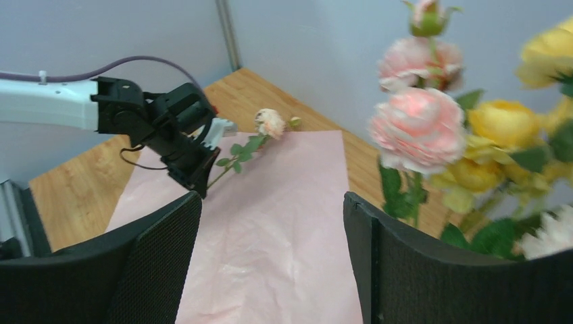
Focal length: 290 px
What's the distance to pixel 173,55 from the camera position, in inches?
34.0 inches.

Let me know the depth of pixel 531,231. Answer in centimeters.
It's about 22.6 centimeters away.

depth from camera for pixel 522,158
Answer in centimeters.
That's 19.5 centimeters.

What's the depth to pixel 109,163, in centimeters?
About 77.0 centimeters from the camera.

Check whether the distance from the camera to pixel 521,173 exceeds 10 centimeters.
Yes.

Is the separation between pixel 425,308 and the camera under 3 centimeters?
No.

